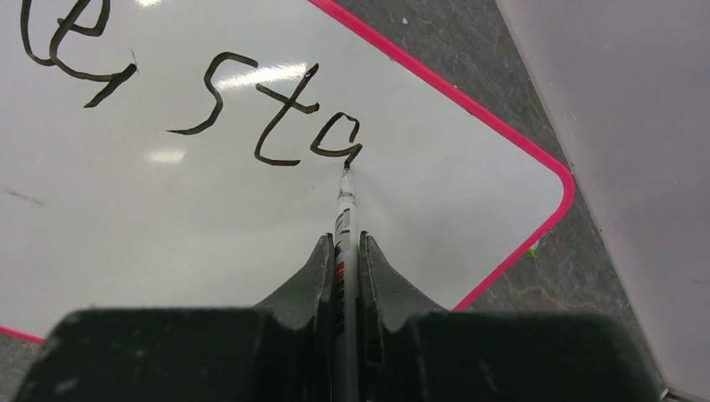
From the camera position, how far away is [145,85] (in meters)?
0.170

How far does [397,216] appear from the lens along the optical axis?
0.206m

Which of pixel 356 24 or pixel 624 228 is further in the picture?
pixel 624 228

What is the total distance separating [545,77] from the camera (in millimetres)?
496

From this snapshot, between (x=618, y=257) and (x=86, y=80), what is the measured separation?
0.634m

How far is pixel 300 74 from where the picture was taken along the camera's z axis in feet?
0.549

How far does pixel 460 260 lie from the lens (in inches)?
8.70

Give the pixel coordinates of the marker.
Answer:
[345,219]

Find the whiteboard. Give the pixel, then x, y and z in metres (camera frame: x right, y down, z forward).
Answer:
[209,218], at (-0.082, 0.009, 0.207)

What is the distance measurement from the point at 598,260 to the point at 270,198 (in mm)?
503

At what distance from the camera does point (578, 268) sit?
489 millimetres

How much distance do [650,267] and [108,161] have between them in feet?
2.087

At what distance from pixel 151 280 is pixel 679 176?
0.553 m

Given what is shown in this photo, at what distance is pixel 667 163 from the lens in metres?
0.425

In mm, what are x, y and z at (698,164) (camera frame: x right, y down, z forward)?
(386, -42, 401)

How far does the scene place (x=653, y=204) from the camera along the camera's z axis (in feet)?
1.506

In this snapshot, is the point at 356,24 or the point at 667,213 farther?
the point at 667,213

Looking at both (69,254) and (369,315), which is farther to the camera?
(69,254)

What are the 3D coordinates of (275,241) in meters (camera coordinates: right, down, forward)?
(-0.046, 0.023, 0.215)
